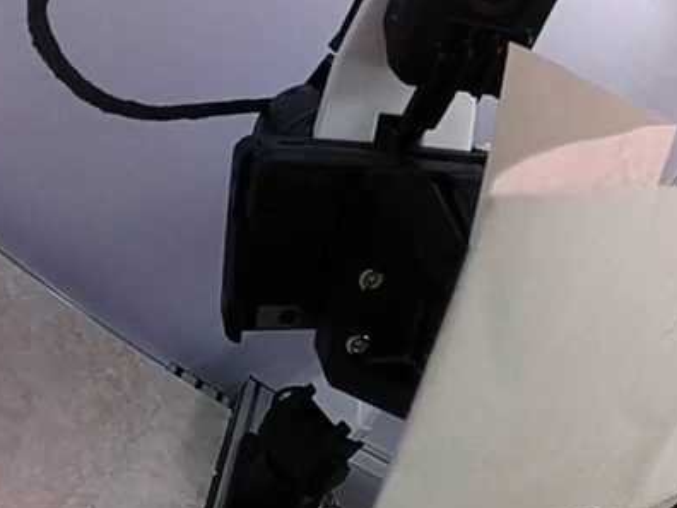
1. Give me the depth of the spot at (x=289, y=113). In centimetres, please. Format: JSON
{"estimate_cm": 18.7}
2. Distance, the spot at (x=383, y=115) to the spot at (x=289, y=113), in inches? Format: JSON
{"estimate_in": 1.2}
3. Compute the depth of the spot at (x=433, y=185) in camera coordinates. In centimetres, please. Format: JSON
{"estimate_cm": 15.1}
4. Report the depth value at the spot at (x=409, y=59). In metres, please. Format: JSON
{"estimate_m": 0.141}
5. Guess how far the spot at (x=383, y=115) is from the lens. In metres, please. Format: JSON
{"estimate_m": 0.174}
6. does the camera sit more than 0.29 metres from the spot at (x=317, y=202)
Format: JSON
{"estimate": false}
